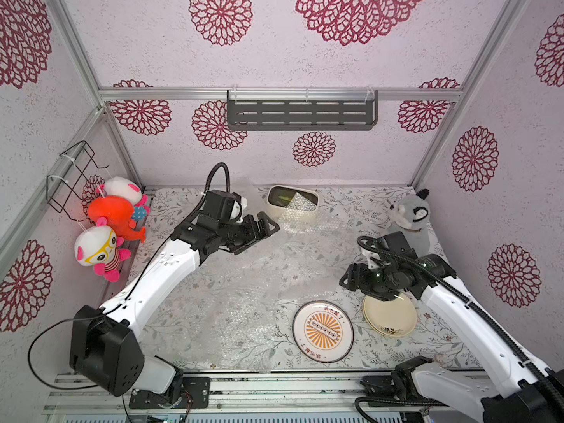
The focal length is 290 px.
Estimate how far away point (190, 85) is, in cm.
93.8
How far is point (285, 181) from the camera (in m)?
1.271
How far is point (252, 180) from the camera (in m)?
1.264
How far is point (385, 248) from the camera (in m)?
0.631
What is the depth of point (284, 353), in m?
0.823
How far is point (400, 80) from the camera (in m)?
0.938
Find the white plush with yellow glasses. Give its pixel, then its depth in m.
(97, 246), 0.801 m
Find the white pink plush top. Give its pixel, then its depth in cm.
(118, 186), 95.9 cm
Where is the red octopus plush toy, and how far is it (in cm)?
(104, 206), 90.8 cm
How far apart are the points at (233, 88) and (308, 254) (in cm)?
60.9
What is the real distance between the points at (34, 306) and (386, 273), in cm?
84.5
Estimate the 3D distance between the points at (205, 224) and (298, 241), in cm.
51.8
